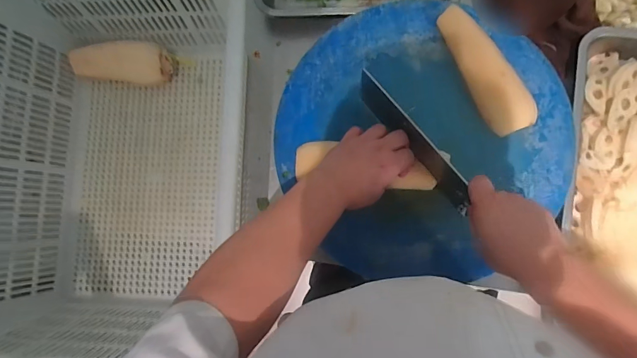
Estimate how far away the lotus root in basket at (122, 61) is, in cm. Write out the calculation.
Opposite edges: (68, 52), (176, 68)
True span ≈ 19.1 cm
Span in pixels = √((176 − 68)² + (68 − 52)²) = 109 px
Focal length ≈ 360 px
Distance from the camera = focal length × true span ÷ span in pixels = 360 × 19.1 ÷ 109 = 63.1 cm
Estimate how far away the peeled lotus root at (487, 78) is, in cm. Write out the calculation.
Opposite edges: (446, 8), (525, 127)
True span ≈ 20.1 cm
Span in pixels = √((525 − 446)² + (127 − 8)²) = 143 px
Distance from the camera = focal length × true span ÷ span in pixels = 360 × 20.1 ÷ 143 = 50.6 cm
